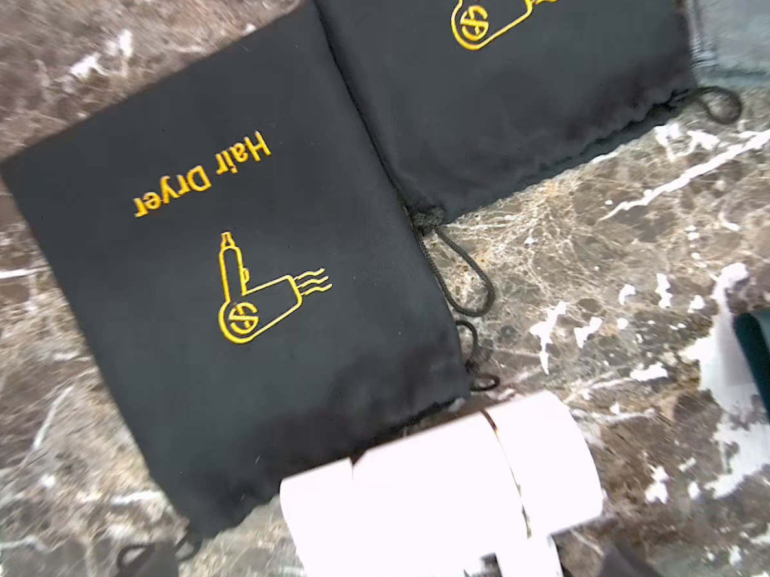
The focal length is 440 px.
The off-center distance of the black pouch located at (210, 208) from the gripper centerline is 10.7 centimetres left.
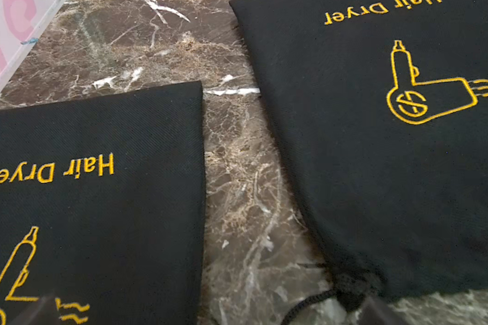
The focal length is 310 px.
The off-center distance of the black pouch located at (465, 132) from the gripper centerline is 15.0 centimetres right.
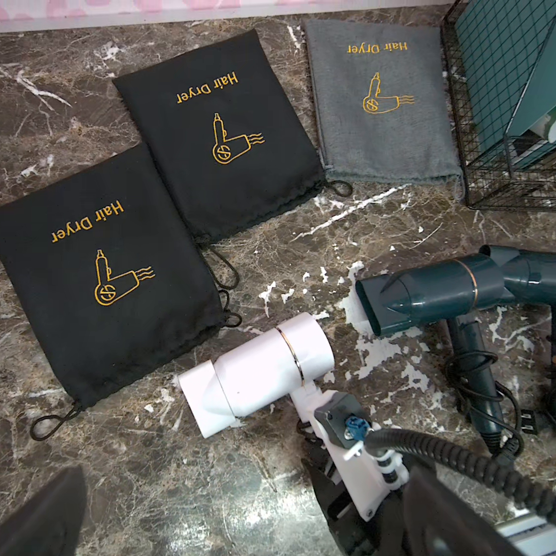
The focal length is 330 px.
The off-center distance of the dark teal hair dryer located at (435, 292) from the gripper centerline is 22.2 centimetres right.
